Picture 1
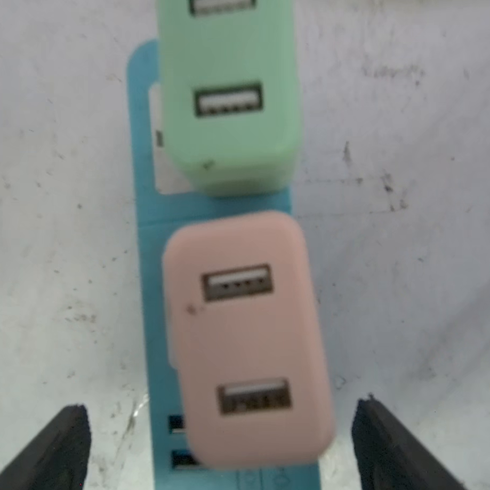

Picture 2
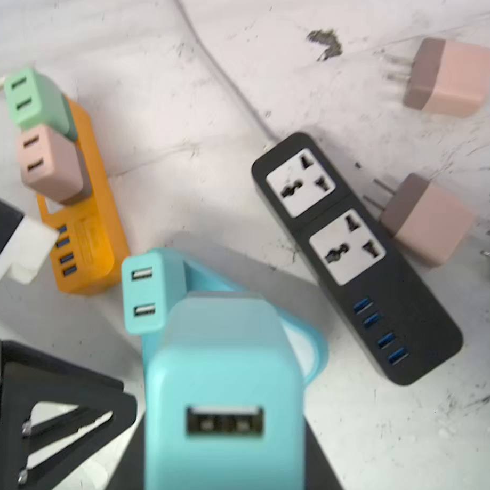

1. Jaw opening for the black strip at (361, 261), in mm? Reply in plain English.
I'd estimate 51 mm.
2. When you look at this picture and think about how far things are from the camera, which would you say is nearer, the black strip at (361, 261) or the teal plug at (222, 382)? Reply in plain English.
The teal plug sits closer.
